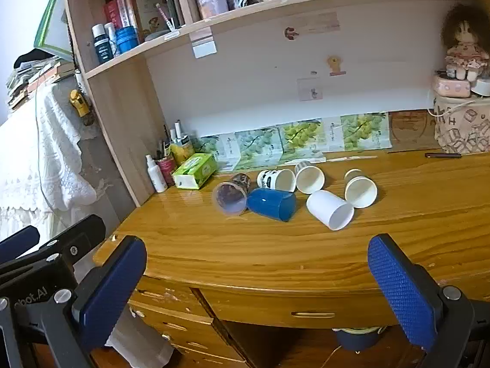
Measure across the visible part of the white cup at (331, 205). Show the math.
Real size: about 5.8 cm
Edges: (320, 220), (338, 197)
Size in the image = sqrt((338 - 320)^2 + (220 - 197)^2) = 29 px
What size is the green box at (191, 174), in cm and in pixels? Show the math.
Real size: about 15.5 cm
Edges: (178, 187), (213, 155)
Size in the image = sqrt((213 - 178)^2 + (187 - 155)^2) = 47 px
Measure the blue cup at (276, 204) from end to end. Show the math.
Real size: about 10.9 cm
Edges: (247, 200), (295, 207)
Size in the image = sqrt((295 - 247)^2 + (207 - 200)^2) = 49 px
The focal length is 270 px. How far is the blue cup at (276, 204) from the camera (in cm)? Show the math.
Distance = focal length * real size / size in the image = 270 * 10.9 / 49 = 60.1 cm
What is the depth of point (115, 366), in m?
0.889
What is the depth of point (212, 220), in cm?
64.3
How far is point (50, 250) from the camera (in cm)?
10.3
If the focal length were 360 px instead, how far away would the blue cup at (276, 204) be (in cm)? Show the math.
Distance = focal length * real size / size in the image = 360 * 10.9 / 49 = 80.1 cm
